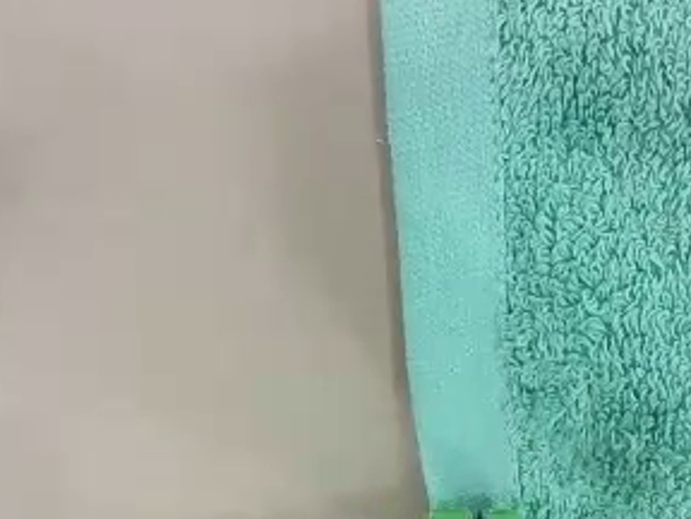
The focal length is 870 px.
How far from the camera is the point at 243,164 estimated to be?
0.463 ft

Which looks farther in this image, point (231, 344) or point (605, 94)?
point (231, 344)

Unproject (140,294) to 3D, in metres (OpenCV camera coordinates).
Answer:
(-0.036, 0.006, 0.150)

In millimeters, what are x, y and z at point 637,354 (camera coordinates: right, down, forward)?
(49, 16, 141)

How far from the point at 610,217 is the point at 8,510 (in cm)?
13.2

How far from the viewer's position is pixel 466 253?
0.14 meters

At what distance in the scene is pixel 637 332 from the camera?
14.0 centimetres

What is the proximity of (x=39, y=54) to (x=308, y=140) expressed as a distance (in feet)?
0.16

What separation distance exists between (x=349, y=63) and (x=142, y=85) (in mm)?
34

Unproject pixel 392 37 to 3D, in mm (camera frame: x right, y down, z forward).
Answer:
(7, -34, 132)

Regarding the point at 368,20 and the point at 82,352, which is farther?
the point at 82,352

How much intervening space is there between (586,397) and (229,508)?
0.07 metres

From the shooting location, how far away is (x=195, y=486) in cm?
16.2

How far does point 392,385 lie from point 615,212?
0.160 feet

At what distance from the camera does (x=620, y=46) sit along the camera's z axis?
12.7cm

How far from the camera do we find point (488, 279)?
142mm

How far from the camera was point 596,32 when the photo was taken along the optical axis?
0.13 metres

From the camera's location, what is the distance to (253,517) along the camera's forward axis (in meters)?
0.16

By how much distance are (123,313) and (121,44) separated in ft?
0.15

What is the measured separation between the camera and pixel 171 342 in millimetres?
153
